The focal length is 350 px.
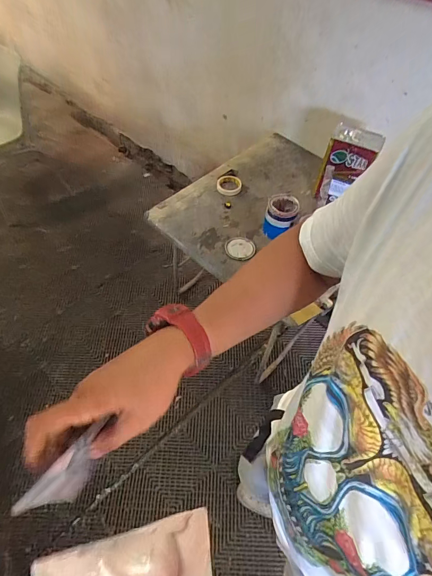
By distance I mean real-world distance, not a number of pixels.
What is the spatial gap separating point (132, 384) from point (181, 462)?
119.9 centimetres

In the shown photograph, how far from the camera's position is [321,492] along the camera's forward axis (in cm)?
34.3

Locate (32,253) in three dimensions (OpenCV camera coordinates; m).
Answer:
(-1.018, -0.189, 1.948)

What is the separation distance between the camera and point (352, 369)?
1.004 ft

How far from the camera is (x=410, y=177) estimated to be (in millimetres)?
270

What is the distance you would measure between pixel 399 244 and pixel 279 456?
11.52 inches

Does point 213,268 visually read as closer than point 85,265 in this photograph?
Yes

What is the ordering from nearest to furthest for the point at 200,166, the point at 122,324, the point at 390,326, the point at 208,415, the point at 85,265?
the point at 390,326
the point at 208,415
the point at 122,324
the point at 85,265
the point at 200,166

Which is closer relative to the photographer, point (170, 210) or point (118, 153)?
point (170, 210)

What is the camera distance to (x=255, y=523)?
1.263m

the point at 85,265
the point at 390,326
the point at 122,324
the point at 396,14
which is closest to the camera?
the point at 390,326

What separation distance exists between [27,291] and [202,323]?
65.07 inches

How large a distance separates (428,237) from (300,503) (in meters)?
0.298

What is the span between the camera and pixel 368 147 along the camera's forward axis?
118.0 cm

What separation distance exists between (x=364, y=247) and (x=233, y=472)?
130.6 centimetres

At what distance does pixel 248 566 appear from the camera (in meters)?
1.191

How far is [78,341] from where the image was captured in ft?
5.461

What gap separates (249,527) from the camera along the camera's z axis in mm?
1255

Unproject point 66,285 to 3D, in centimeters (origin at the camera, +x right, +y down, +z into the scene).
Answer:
(-76.8, -1.2, 181.0)

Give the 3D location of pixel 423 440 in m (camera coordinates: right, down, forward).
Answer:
(0.143, 0.105, 0.241)

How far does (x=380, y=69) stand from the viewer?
3.763 feet

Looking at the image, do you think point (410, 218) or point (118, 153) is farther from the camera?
point (118, 153)

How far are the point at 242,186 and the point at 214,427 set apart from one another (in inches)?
38.70
